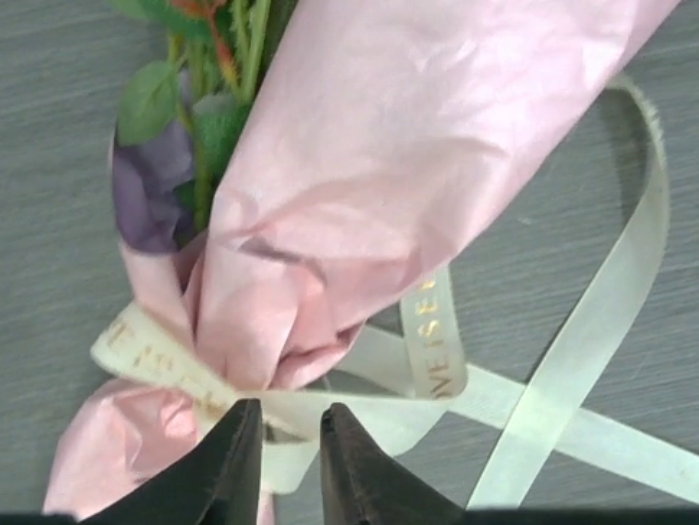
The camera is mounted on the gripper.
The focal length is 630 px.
(1) When swapping the green stem at (x=250, y=69) and the cream ribbon at (x=415, y=365), which object travels toward the left of the frame: the cream ribbon at (x=415, y=365) or the green stem at (x=250, y=69)?
Solution: The cream ribbon.
(2) Which of the green stem at (x=250, y=69) or the cream ribbon at (x=415, y=365) would come nearer the other if slid rightward in the camera's view?
Solution: The green stem.
